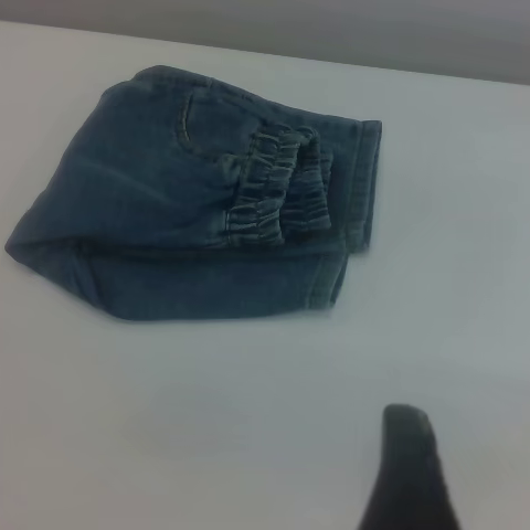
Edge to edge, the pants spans 27.3 centimeters.
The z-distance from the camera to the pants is 54.8 centimeters.
